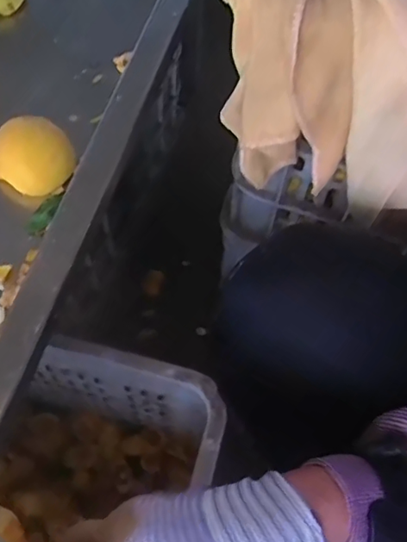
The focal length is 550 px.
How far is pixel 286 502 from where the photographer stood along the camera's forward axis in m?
0.25

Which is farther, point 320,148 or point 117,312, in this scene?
point 117,312

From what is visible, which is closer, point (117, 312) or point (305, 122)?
point (305, 122)

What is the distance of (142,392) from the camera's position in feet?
1.87

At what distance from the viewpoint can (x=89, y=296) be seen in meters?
0.81

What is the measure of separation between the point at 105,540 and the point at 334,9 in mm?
317

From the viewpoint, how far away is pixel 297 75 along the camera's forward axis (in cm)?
36.0

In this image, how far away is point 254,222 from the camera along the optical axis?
1.896ft

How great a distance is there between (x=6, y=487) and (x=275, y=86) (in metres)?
0.60

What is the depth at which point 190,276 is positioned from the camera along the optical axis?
2.900ft

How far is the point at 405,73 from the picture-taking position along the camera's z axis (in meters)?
0.33

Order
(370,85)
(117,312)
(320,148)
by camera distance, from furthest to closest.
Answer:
(117,312)
(320,148)
(370,85)

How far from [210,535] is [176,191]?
2.539 ft

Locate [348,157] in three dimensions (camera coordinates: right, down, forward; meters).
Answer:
(0.101, -0.078, 0.401)

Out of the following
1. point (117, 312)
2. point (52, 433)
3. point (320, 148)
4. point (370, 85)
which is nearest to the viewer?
point (370, 85)

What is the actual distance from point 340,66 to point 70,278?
55.5 centimetres

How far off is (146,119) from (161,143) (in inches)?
1.78

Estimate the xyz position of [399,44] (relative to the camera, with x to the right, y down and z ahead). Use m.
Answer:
(0.108, -0.124, 0.325)

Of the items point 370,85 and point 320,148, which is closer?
point 370,85

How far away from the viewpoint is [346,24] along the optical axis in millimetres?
338

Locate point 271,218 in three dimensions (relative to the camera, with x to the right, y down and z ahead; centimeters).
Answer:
(6.7, -5.0, 56.3)

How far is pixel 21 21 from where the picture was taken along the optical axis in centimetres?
57.0

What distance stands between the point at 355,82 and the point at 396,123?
0.04 m
